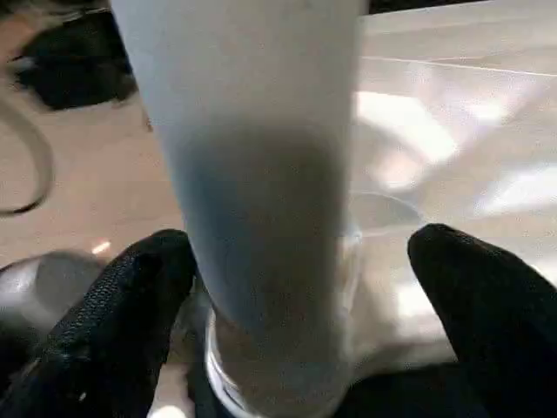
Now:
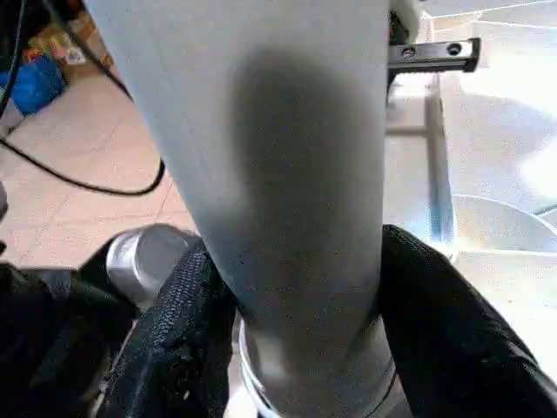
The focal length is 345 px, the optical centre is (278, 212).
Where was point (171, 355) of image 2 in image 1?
on the gripper
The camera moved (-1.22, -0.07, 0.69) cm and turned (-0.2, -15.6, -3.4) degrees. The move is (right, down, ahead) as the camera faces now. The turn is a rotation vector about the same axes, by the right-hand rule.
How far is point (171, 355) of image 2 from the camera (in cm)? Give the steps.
Same point in image 1: it moves with the camera, so can't triangulate
Depth by eye ≈ 6.4 cm
